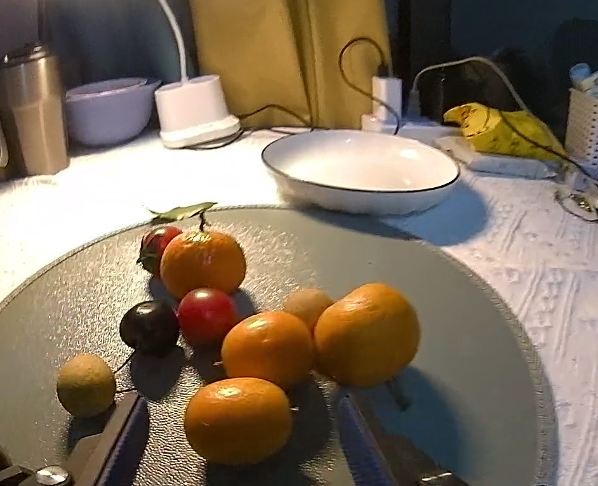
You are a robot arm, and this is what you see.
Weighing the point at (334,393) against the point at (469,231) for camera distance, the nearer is the point at (334,393).
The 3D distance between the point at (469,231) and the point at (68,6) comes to 64 cm.
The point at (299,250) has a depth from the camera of 25 cm.
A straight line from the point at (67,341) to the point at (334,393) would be 14 cm long.
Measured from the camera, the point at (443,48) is 51 cm away.
